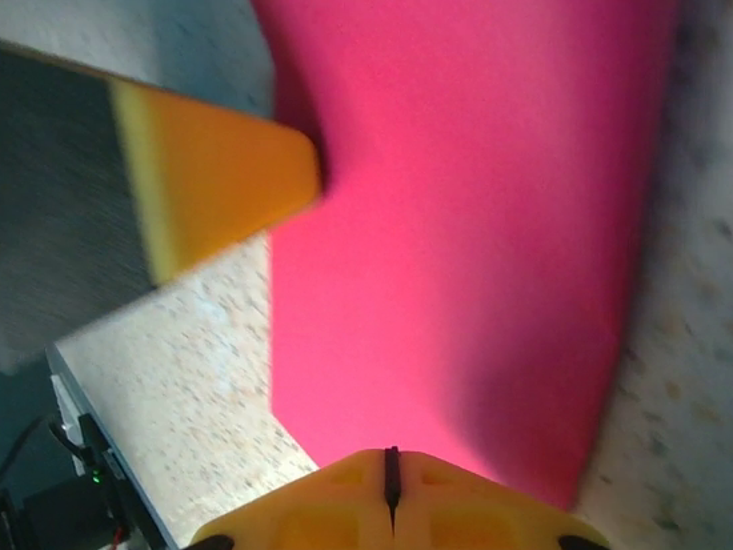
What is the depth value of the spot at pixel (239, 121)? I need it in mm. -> 98 mm
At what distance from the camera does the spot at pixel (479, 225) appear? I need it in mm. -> 85 mm
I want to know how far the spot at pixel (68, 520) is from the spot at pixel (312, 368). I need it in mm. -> 378 mm
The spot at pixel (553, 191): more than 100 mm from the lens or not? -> no
